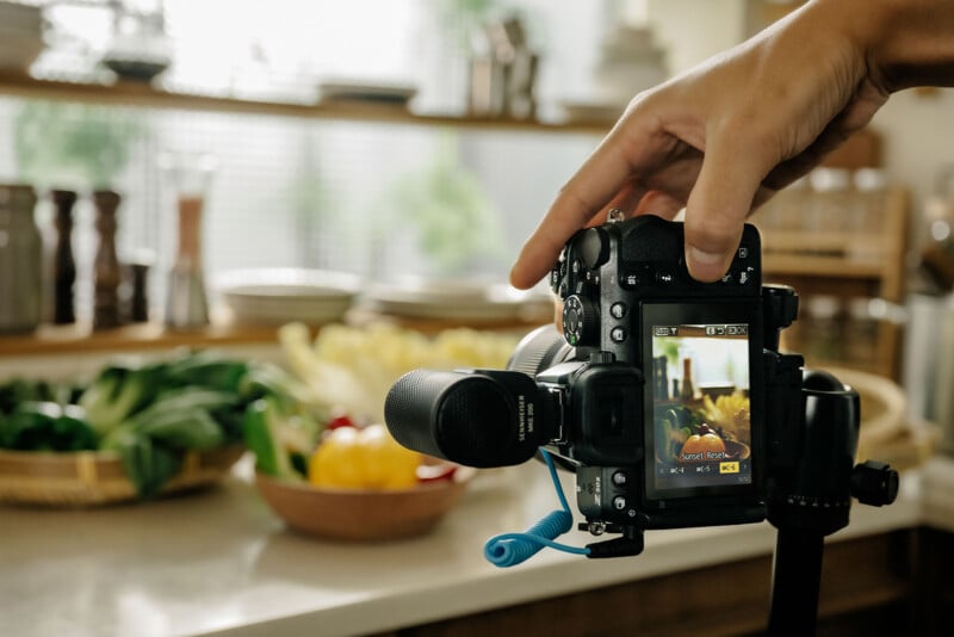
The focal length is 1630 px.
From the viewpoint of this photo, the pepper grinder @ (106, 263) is 250 centimetres away.
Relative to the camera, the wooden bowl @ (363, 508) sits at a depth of 194 centimetres.
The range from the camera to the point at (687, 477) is 136 centimetres.
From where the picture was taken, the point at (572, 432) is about 135 centimetres away.
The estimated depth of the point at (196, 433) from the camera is 207 centimetres.
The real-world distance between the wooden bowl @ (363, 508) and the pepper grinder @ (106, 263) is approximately 77 centimetres.
